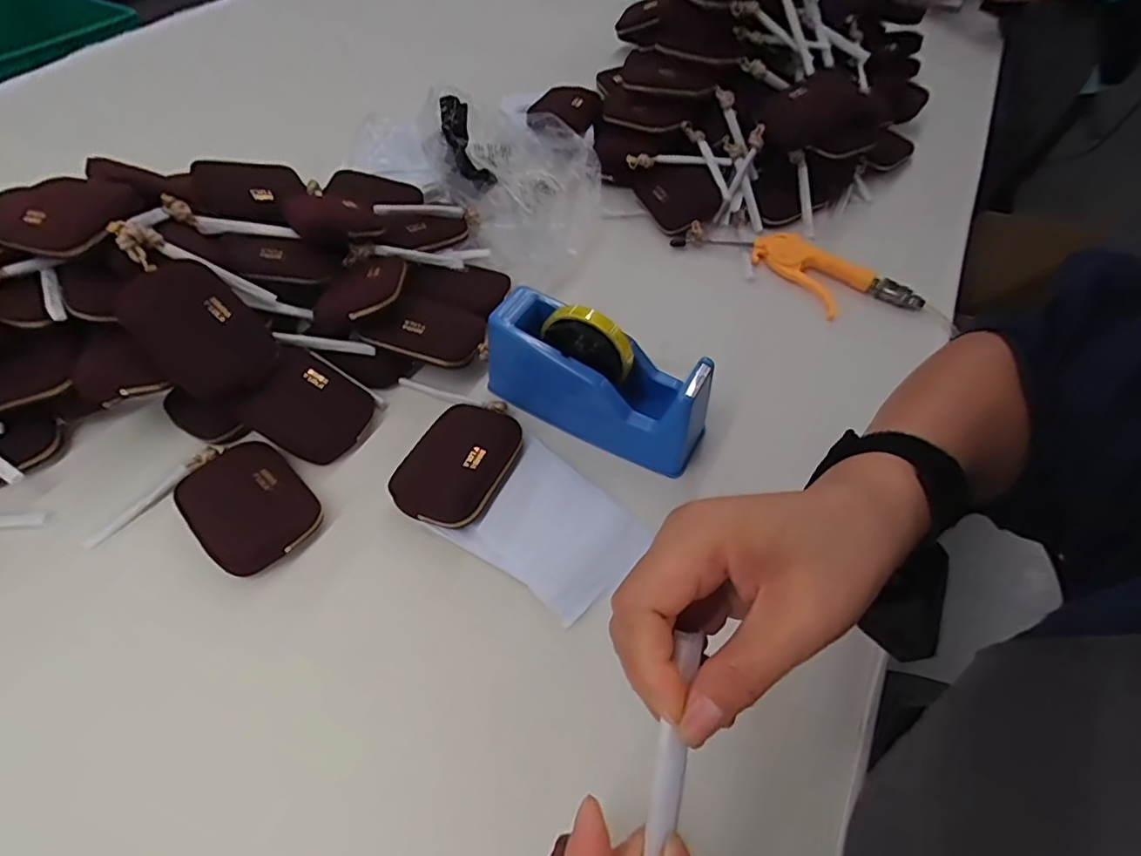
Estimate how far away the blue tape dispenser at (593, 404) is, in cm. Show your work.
Opposite edges: (487, 338), (705, 424)
Real span ≈ 20.7 cm
Span in the image = √((705 − 487)² + (424 − 338)²) = 234 px
Focal length ≈ 570 px
Depth = focal length × real span / span in the image = 570 × 20.7 / 234 = 50.4 cm
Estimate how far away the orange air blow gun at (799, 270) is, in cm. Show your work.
Opposite edges: (671, 242), (925, 305)
Real span ≈ 30.5 cm
Span in the image = √((925 − 671)² + (305 − 242)²) = 262 px
Depth = focal length × real span / span in the image = 570 × 30.5 / 262 = 66.4 cm
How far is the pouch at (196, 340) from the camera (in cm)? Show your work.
Opposite edges: (143, 273), (250, 389)
Real span ≈ 13.4 cm
Span in the image = √((250 − 143)² + (389 − 273)²) = 158 px
Depth = focal length × real span / span in the image = 570 × 13.4 / 158 = 48.3 cm
